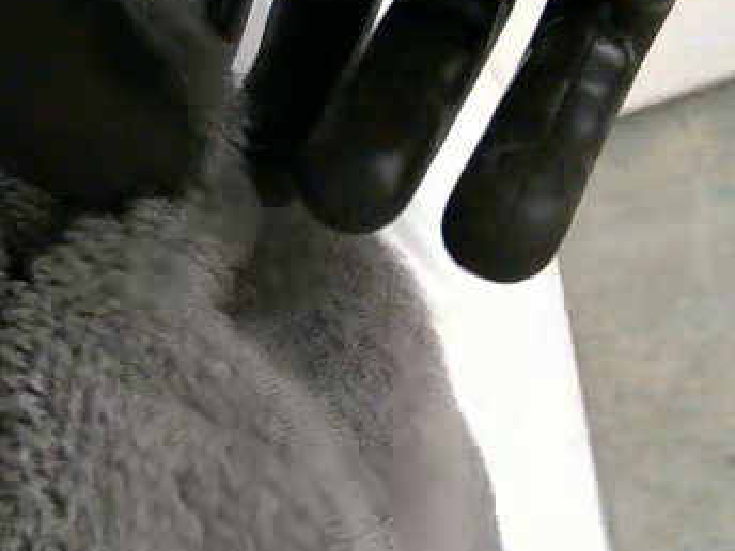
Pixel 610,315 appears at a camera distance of 30.4 in.
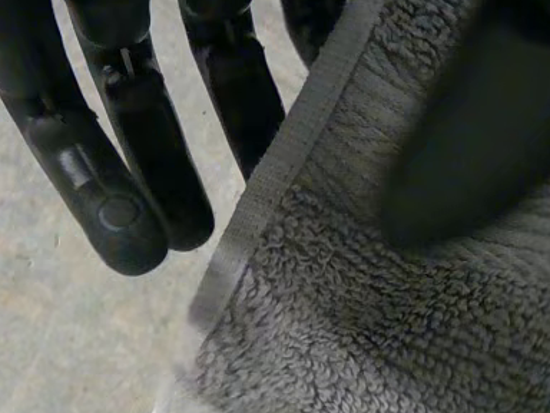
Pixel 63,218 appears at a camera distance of 20.1 in.
